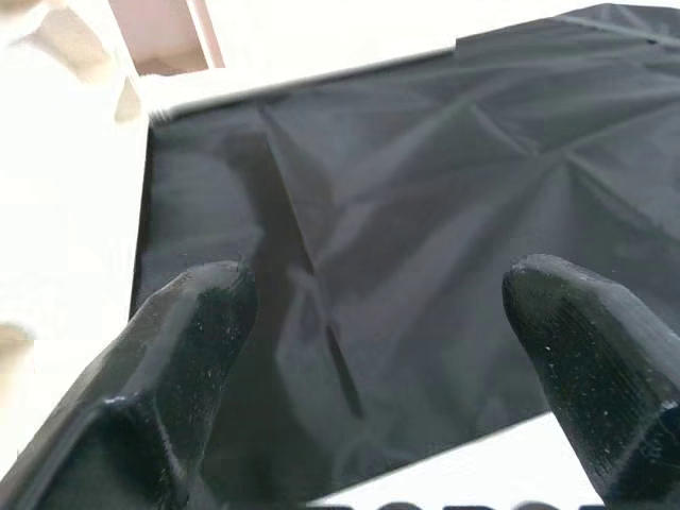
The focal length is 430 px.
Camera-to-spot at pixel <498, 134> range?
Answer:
387 millimeters
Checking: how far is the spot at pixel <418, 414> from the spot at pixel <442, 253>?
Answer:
112 millimeters
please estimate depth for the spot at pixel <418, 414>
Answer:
186 millimeters
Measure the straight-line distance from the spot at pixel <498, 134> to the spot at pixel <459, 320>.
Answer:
233 millimeters
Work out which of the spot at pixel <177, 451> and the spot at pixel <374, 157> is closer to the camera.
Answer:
The spot at pixel <177, 451>
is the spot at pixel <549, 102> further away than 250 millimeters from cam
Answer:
Yes
